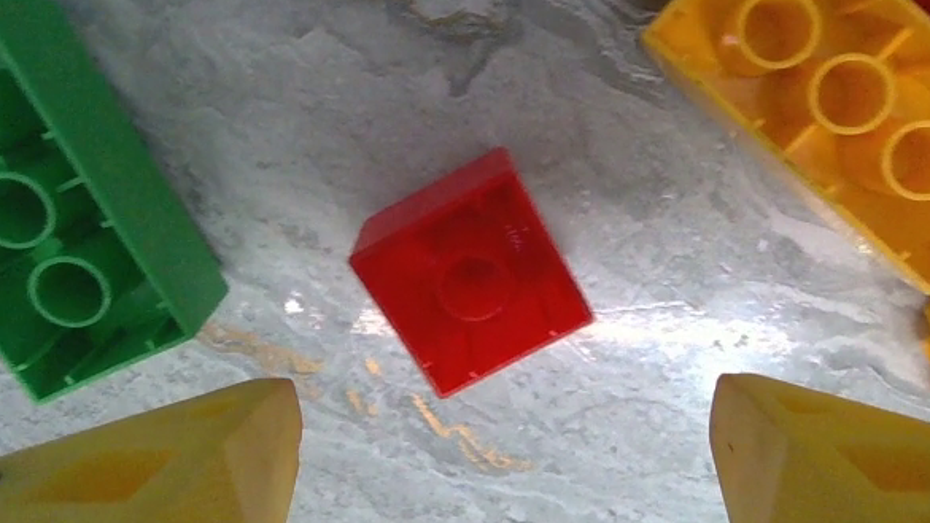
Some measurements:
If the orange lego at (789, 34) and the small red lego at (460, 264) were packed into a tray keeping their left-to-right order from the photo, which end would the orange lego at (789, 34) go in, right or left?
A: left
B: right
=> B
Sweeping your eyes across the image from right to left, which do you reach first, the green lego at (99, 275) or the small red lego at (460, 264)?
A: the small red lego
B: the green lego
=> A
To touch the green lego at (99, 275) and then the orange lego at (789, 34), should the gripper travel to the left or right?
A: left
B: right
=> B
